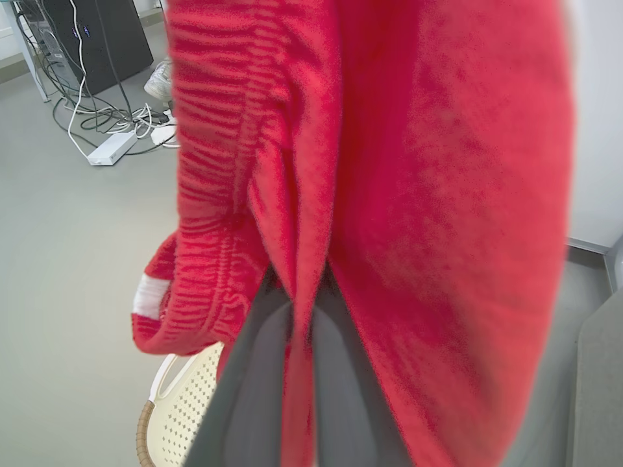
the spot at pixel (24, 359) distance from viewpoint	59.2cm
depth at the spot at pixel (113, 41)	158.4cm
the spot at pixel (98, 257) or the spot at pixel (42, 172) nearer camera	the spot at pixel (98, 257)
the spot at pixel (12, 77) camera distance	188.4cm
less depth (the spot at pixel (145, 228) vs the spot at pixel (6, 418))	the spot at pixel (6, 418)
